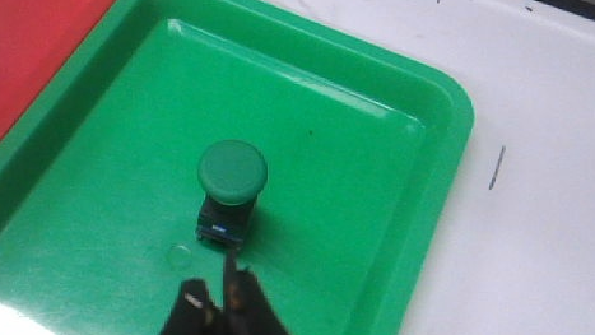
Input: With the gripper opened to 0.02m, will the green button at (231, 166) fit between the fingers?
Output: no
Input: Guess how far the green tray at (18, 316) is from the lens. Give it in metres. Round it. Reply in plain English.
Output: Relative to the camera, the green tray at (18, 316) sits at a depth of 0.36m.
